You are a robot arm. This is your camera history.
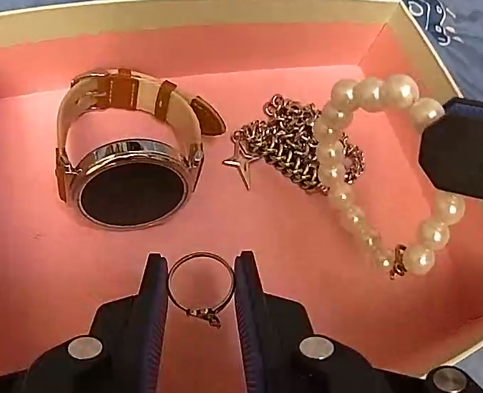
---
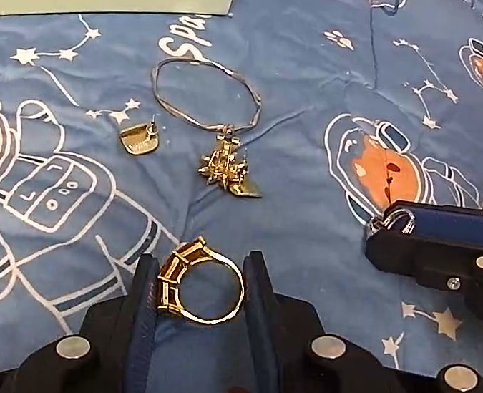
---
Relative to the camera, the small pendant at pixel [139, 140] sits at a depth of 0.16 m.
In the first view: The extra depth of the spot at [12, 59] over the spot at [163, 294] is 0.04 m.
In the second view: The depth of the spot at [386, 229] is 0.16 m.
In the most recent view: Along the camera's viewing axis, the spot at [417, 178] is 0.22 m out.
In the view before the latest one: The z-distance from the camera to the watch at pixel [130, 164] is 0.13 m.
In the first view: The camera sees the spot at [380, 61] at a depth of 0.21 m.
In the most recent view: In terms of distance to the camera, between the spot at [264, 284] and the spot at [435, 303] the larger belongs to the spot at [435, 303].
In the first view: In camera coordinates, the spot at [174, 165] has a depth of 0.14 m.
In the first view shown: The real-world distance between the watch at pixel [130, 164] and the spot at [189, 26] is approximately 0.07 m.
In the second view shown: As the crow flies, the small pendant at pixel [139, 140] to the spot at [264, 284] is 0.08 m.
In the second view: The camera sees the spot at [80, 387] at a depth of 0.07 m.
